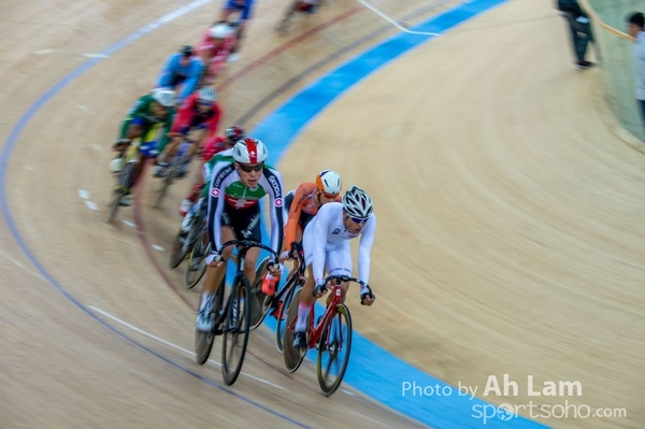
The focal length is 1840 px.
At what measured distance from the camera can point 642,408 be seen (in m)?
12.7

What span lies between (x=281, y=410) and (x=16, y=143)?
9.08 metres

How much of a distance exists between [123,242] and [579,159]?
5711mm

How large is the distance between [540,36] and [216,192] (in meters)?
15.5

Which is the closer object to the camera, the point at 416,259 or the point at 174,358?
the point at 174,358

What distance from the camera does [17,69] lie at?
2364 cm

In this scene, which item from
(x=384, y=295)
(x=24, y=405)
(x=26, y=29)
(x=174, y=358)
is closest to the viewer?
(x=24, y=405)

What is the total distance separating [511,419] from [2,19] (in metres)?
15.2

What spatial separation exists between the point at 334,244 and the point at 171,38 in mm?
14081

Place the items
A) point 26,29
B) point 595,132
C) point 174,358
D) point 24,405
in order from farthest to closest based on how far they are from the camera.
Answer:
point 26,29 > point 595,132 > point 174,358 > point 24,405

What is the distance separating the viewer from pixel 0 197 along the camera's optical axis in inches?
691

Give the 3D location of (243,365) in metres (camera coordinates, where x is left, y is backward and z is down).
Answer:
(0.56, -12.98, 1.06)

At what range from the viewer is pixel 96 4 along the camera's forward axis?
2784 centimetres

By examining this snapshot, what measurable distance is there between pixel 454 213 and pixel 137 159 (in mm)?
3390

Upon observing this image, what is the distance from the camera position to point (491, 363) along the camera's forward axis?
13.8 m

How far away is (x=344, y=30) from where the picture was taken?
28266mm

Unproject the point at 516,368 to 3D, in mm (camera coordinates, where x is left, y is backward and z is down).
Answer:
(-1449, -13719, 1148)

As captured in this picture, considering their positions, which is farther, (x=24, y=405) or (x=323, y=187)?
(x=323, y=187)

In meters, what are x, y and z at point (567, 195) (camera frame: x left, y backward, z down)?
(-2.49, -18.67, -0.20)

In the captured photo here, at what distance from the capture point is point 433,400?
42.8 ft

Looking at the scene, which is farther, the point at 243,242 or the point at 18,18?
the point at 18,18

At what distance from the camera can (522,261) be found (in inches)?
657

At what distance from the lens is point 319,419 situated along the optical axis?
1157 centimetres
